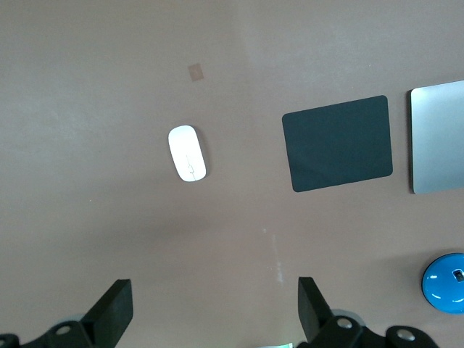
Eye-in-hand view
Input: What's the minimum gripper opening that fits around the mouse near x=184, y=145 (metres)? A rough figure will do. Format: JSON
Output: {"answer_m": 0.06}
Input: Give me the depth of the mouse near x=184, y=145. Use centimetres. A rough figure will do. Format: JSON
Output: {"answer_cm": 56}
